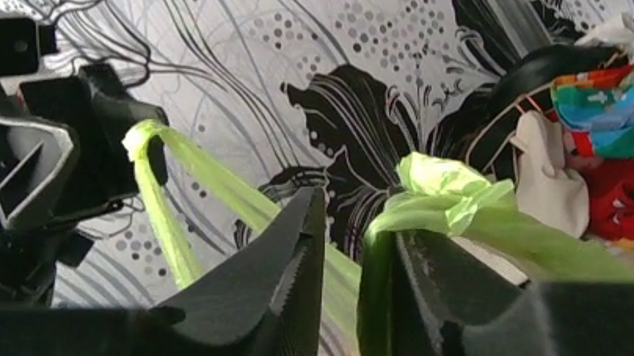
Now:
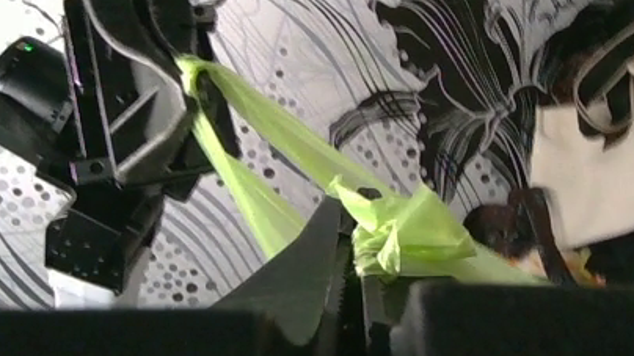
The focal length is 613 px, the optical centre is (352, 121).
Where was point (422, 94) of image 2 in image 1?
[331, 170]
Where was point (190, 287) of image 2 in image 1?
out of view
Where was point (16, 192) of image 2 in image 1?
out of view
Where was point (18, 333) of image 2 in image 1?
on the gripper
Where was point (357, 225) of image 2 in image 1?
moved
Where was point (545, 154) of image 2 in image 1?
hidden
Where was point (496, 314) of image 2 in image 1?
on the gripper
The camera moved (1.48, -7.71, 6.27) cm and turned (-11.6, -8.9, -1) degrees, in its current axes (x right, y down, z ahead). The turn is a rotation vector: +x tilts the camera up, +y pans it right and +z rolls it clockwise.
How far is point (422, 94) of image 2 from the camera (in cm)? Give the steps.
Match in image 1: (331, 170)
Lens distortion: small
With the camera's turn undone = (331, 170) rotated by (11.6, 8.9, 1) degrees = (427, 46)
Shift in y = 46 - 94 = -48 px
Pixels from centre = 46 - 121 = -75 px
Depth = (focal length * move down - pixels from centre * move ahead) / shift = (613 * (-7.71) - (-75) * 6.27) / (-48) = (-4726.23 - (-470.25)) / (-48) = -4255.98 / (-48) = 88.7 cm
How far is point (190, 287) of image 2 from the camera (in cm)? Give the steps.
Match in image 1: out of view, so can't triangulate
Depth: about 85.8 cm
